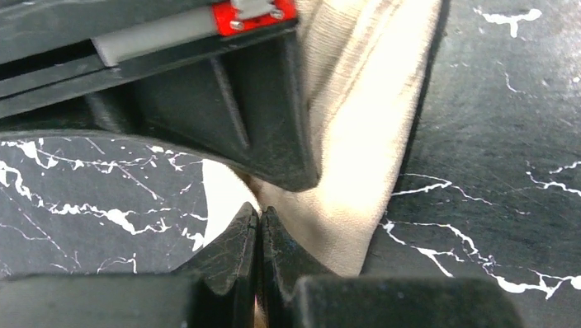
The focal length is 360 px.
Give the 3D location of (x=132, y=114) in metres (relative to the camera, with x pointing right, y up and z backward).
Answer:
(-0.051, 0.016, -0.111)

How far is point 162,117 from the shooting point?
11.8cm

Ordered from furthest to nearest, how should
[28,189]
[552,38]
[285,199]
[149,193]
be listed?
[28,189] > [149,193] > [285,199] > [552,38]

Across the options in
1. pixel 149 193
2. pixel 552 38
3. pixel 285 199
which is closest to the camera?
pixel 552 38

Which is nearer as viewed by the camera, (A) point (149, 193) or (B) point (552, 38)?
(B) point (552, 38)

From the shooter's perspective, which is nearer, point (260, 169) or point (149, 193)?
point (260, 169)

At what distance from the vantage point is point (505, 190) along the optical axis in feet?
0.464

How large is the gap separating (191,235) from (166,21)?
15.9 centimetres

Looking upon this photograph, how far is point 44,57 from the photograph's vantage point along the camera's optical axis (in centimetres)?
8.8

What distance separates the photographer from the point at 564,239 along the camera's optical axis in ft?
0.449

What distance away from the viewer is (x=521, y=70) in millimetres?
132

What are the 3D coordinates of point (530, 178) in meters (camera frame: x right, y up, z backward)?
(0.088, -0.005, -0.137)

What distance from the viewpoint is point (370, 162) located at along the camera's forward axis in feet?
0.486

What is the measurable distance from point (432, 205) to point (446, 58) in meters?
0.059

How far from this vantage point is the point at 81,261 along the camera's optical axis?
27.5cm

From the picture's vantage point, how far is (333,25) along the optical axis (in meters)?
0.134

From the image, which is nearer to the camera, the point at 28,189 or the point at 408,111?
the point at 408,111

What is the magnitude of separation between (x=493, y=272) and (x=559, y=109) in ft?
0.220

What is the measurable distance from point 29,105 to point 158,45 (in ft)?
0.137

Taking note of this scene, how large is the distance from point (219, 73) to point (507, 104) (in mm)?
105

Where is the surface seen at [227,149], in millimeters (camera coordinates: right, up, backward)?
(-24, 5, -134)

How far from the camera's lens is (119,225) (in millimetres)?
244

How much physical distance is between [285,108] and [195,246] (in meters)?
0.129
